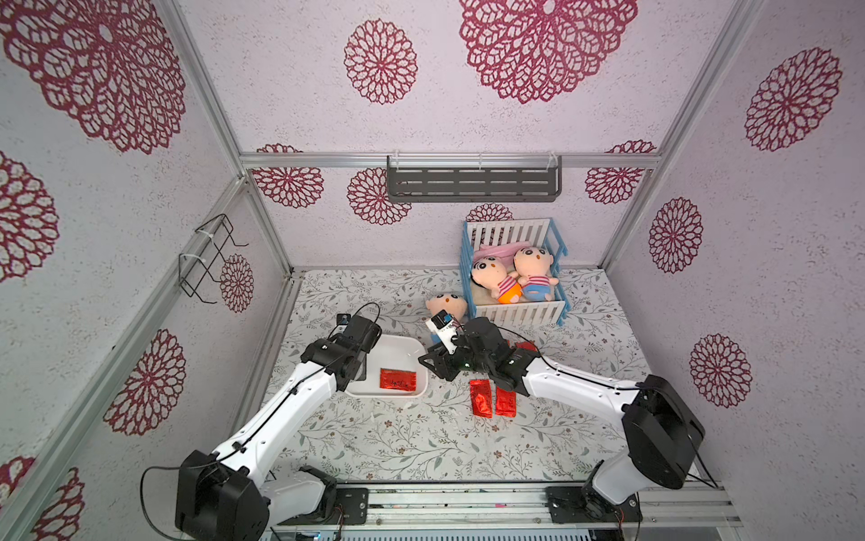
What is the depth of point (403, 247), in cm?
121.5
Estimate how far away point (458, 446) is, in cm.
84.6
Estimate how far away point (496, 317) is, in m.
1.036
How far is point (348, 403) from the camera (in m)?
0.916
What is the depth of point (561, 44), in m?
0.762
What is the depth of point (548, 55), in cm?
77.7
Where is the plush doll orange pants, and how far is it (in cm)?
(488, 272), 104.5 cm
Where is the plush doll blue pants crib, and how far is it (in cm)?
(534, 263), 102.7 cm
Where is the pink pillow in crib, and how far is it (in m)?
(505, 252), 1.136 m
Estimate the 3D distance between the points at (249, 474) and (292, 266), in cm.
97.5
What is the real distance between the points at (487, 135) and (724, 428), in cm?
92.6
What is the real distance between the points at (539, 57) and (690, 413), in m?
0.793
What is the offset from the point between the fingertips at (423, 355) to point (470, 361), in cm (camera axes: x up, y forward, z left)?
0.4, -10.3, -10.2
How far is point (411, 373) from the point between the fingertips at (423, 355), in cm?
15.4
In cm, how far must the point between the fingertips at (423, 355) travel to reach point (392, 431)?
22.7
